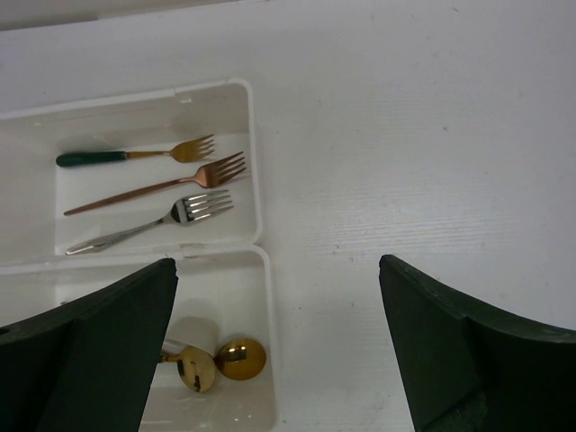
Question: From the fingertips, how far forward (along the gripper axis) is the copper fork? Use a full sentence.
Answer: In the gripper's forward direction, the gap from the tips to the copper fork measures 19.7 centimetres.

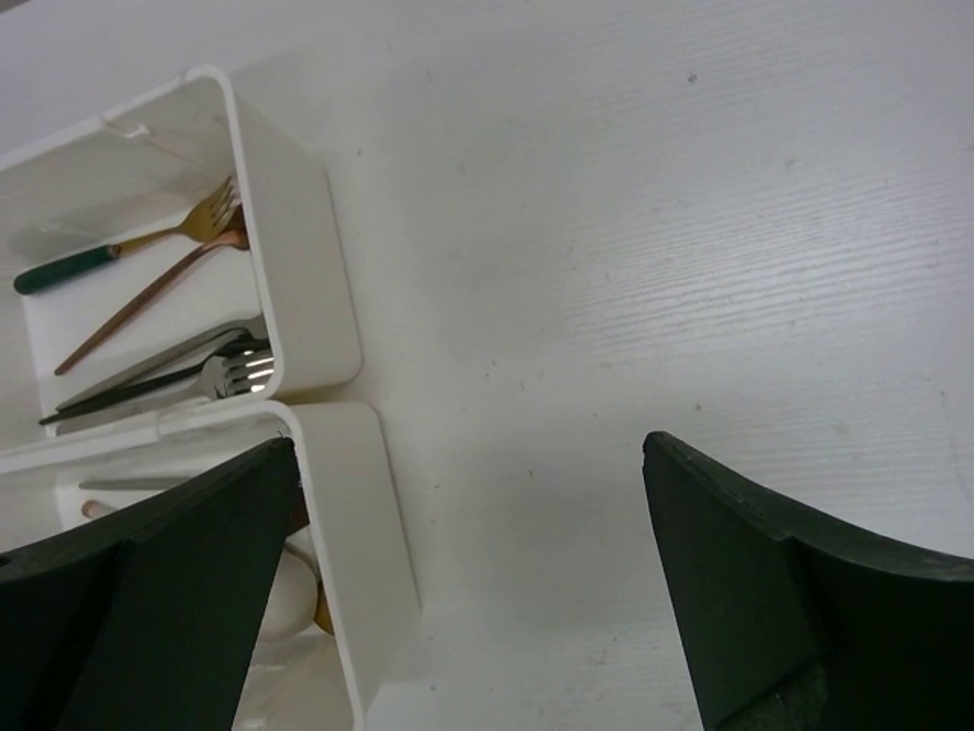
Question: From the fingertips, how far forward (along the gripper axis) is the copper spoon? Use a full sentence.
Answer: In the gripper's forward direction, the gap from the tips to the copper spoon measures 19.5 centimetres.

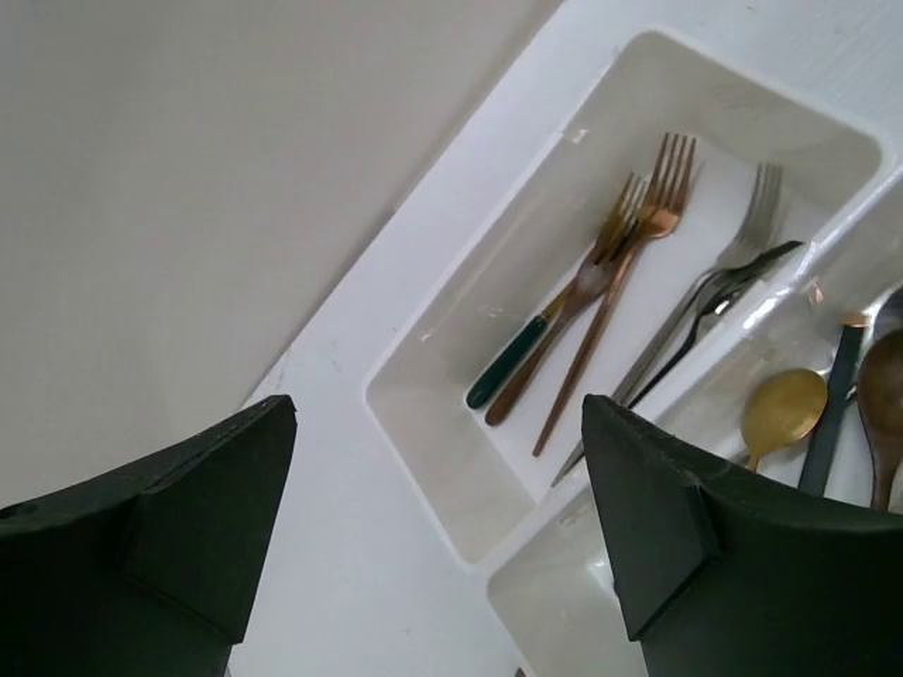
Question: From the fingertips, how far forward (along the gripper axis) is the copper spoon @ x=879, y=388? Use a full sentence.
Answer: In the gripper's forward direction, the gap from the tips to the copper spoon @ x=879, y=388 measures 5.3 centimetres.

